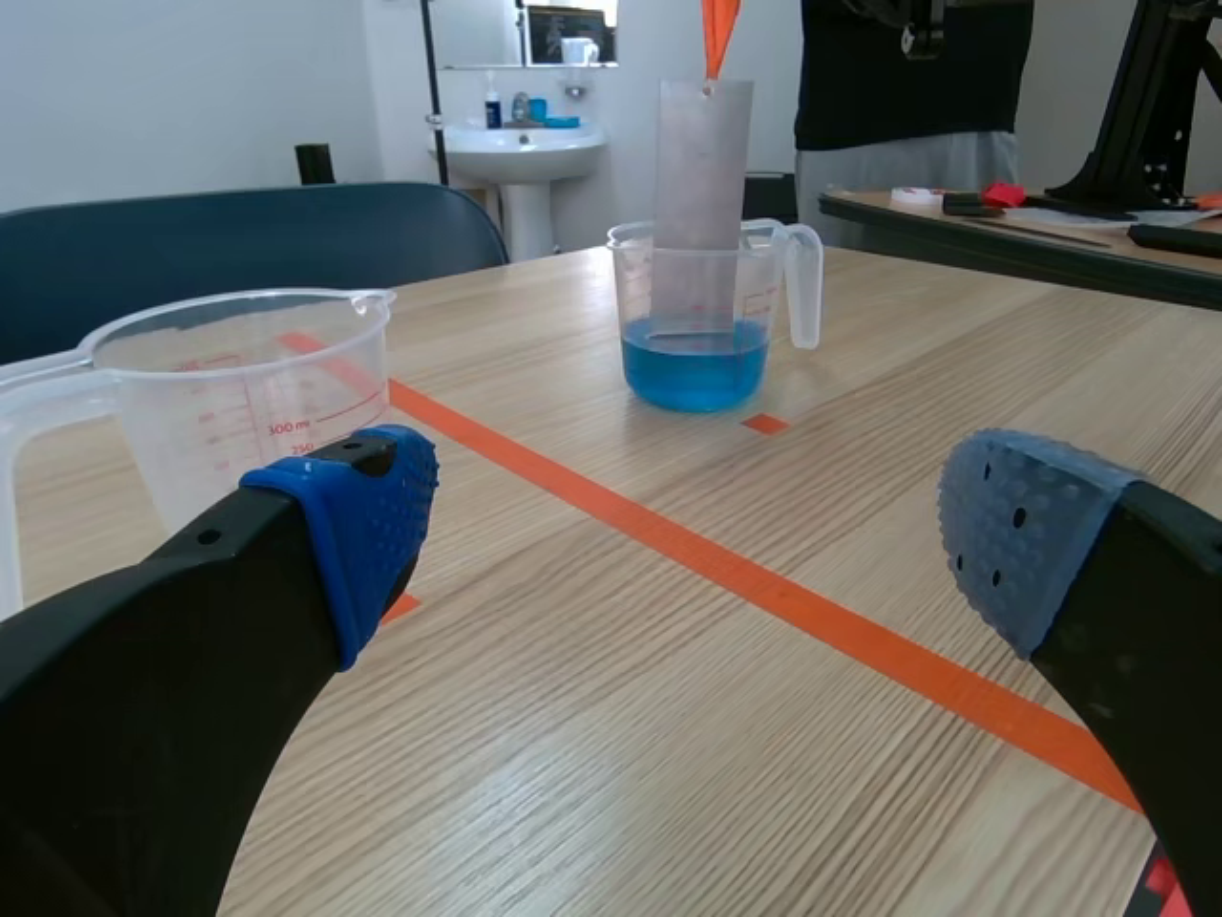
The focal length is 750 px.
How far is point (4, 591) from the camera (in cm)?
20.5
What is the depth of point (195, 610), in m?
0.07
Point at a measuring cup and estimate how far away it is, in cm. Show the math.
Location: (690, 362)
Opposite edges: (716, 250), (720, 409)
Size in pixels = √((720 - 716)² + (409 - 250)²) = 159 px
Actual size ≈ 8.2 cm
Distance from the camera = focal length · actual size / size in pixels = 750 · 8.2 / 159 = 38.7 cm
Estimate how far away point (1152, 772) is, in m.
0.08
